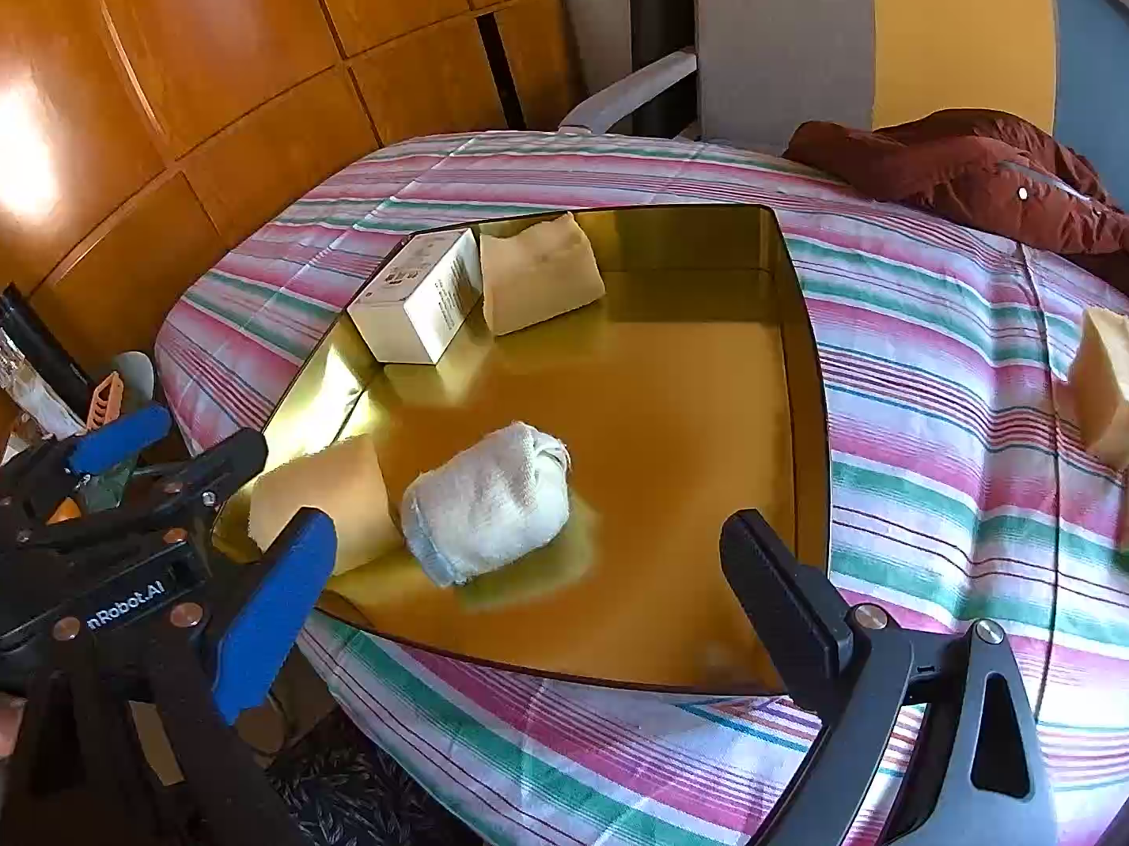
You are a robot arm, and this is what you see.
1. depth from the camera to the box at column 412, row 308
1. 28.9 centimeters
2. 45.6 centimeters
1
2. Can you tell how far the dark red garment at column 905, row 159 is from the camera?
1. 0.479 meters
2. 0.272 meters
2
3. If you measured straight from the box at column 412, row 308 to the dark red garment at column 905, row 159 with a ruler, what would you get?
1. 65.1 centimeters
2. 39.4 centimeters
2
